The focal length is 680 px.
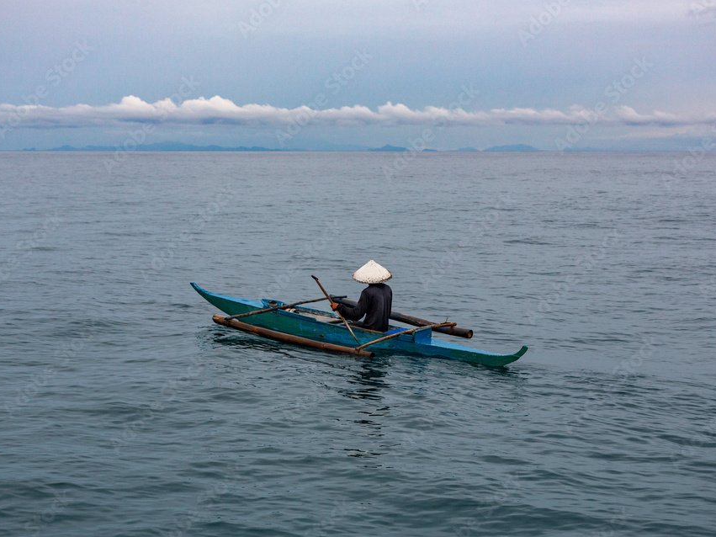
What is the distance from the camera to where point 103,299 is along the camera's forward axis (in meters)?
21.6

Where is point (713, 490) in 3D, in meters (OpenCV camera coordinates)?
(4.98, 3.11, 9.41)

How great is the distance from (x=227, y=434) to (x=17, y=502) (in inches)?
128

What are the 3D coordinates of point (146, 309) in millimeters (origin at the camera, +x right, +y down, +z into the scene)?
(-6328, 1224, 20446)

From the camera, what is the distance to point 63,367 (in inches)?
583

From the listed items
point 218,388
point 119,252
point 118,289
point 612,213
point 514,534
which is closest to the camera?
point 514,534

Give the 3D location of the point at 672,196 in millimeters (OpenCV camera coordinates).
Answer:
(30369, -6937, 64633)

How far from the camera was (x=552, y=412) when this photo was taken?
40.3 ft

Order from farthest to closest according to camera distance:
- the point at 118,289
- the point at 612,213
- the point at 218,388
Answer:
the point at 612,213 > the point at 118,289 > the point at 218,388

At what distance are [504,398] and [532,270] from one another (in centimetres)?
1522

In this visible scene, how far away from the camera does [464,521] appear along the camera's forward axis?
28.4 feet

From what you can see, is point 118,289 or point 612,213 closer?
point 118,289

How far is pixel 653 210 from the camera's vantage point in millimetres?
51682

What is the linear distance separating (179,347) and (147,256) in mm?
14929

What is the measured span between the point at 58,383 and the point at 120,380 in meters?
1.17

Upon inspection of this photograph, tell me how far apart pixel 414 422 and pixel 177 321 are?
9582 mm

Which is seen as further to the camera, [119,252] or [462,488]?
[119,252]

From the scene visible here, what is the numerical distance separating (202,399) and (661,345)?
11.2 m

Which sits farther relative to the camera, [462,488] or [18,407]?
[18,407]

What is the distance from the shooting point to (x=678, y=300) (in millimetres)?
21781

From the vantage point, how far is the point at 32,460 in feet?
33.4

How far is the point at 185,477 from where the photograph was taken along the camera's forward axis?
31.7ft

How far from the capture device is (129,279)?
81.7ft
